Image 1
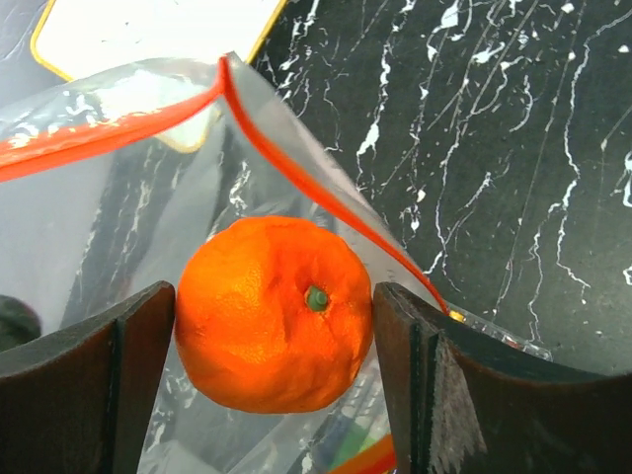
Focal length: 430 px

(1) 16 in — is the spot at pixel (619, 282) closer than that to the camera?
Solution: Yes.
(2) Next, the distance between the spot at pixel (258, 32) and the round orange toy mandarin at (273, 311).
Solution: 14.4 in.
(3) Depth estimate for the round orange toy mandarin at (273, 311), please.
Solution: 4.8 in.
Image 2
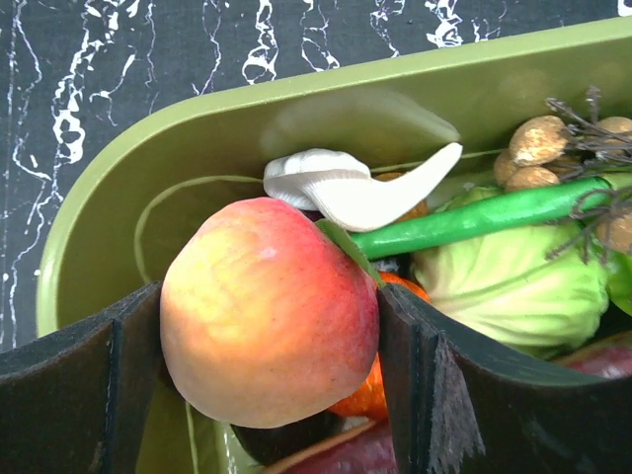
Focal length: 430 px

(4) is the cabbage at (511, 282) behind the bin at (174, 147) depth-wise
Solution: Yes.
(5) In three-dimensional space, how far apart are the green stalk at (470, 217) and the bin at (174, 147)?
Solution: 5.3 in.
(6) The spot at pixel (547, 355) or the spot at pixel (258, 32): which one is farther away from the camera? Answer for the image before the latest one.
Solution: The spot at pixel (258, 32).
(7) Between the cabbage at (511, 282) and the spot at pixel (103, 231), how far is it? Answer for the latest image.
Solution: 7.2 in.
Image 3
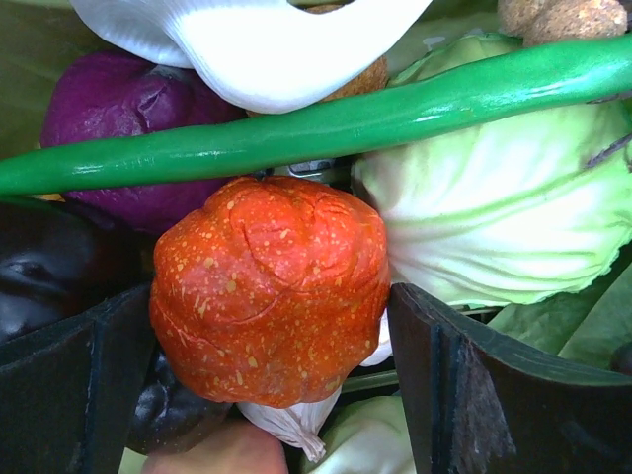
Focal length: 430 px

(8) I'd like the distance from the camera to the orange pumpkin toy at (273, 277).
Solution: 4.2 in.
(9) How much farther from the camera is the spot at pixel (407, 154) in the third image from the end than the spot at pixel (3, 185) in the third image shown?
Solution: 8.2 in.
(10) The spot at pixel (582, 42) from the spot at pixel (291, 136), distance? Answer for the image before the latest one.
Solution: 4.3 in.
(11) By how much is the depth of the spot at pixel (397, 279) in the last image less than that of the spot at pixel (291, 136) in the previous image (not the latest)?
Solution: 1.1 in.
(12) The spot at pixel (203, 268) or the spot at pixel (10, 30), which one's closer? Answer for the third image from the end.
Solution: The spot at pixel (203, 268).
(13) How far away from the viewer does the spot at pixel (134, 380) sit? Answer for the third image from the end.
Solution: 4.3 in.
